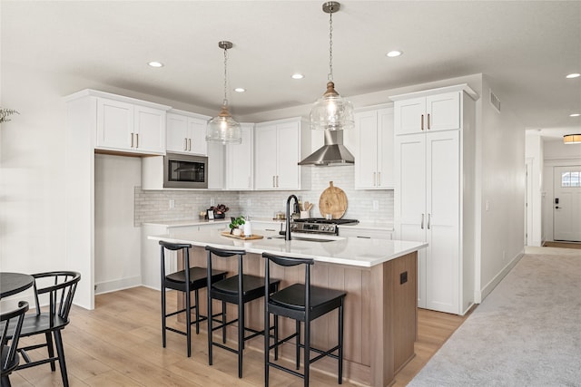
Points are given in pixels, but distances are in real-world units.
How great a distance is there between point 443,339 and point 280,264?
1.88m

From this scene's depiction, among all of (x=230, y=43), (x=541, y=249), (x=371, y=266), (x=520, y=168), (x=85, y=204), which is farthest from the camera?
(x=541, y=249)

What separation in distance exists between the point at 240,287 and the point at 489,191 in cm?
367

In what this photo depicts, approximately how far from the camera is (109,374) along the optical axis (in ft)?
9.05

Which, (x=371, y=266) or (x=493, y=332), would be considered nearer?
(x=371, y=266)

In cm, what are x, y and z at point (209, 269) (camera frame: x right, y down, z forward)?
(-63, 59, 298)

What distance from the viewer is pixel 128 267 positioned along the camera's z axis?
5.25 m

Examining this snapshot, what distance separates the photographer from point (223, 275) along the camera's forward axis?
3271 mm

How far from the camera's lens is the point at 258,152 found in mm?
6141

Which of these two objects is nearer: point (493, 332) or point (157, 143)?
point (493, 332)

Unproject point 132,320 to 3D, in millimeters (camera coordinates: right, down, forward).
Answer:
(-1613, 1294, 3920)

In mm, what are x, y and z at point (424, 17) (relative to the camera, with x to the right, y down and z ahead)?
(1041, -1369, 2994)

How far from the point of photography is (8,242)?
13.4ft

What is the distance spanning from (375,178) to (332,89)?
2212 mm

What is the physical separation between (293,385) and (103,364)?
147 centimetres

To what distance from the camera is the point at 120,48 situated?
3.65 m

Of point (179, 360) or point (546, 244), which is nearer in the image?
point (179, 360)

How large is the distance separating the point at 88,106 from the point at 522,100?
19.0ft

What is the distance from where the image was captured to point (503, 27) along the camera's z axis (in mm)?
3146

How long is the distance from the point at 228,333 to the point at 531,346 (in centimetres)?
258

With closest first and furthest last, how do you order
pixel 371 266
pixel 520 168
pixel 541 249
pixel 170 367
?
pixel 371 266
pixel 170 367
pixel 520 168
pixel 541 249

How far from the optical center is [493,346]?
3.22m

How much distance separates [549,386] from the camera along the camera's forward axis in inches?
102
